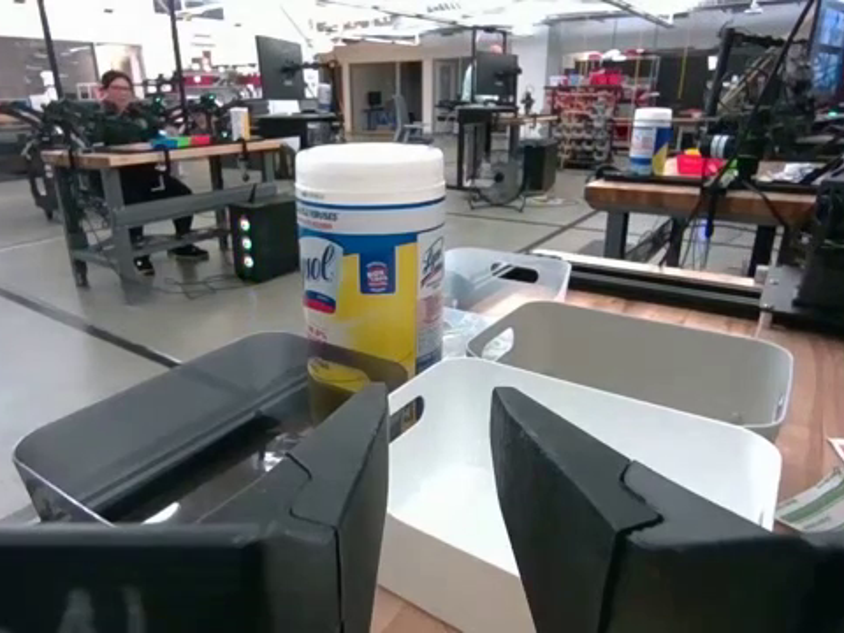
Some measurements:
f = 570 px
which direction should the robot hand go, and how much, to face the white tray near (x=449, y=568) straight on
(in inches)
Slide 0.6 inches to the right and 5.5 inches down.
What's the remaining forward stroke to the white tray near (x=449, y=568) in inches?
Close to 4.4 inches.
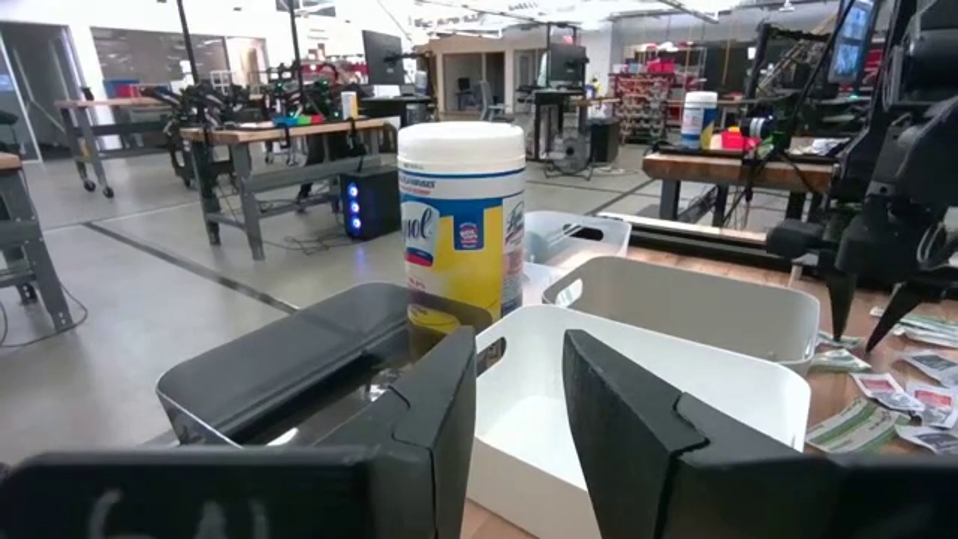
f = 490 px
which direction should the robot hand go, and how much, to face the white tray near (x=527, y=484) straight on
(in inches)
Slide 0.6 inches to the right and 5.6 inches down.
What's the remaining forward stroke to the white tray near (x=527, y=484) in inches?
Close to 4.4 inches.
